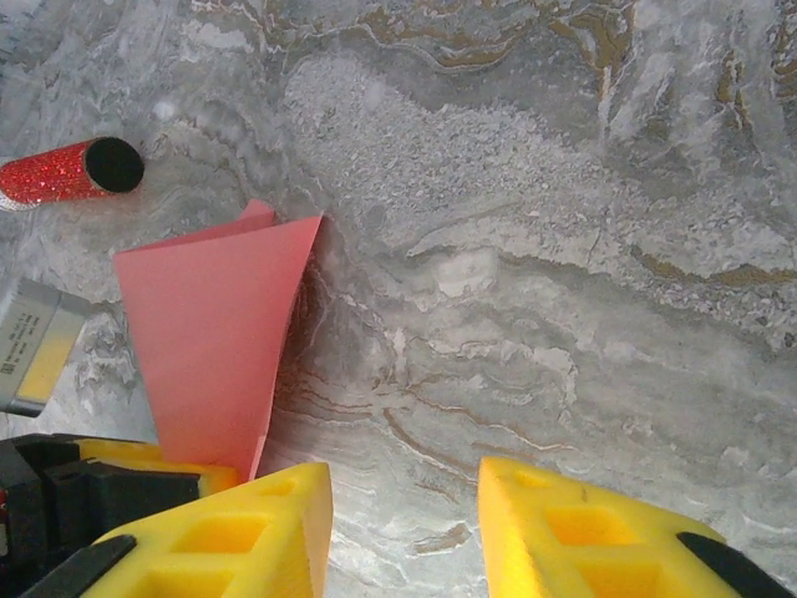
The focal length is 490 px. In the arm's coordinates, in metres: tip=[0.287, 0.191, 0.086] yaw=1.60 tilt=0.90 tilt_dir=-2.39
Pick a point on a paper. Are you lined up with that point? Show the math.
Paper: pixel (208, 345)
Going straight down, the gripper lands at: (553, 447)
Error right in the image ≈ -0.150 m
Error up in the image ≈ 0.040 m
Image right, in the arm's axes = (cos(yaw), sin(yaw)) = (cos(1.60), sin(1.60)) = (-0.029, 1.000)
Image up, in the arm's axes = (-sin(yaw), cos(yaw)) = (-1.000, -0.029)
Move = error right * image right + error up * image up = -0.150 * (-0.029, 1.000) + 0.040 * (-1.000, -0.029) = (-0.036, -0.151) m
Goal = tip + move = (0.287, 0.191) + (-0.036, -0.151) = (0.251, 0.040) m
Length of the move = sqrt((-0.036)^2 + (-0.151)^2) = 0.155 m
Lined up (within 0.02 m)? 0.155 >= 0.02, so no
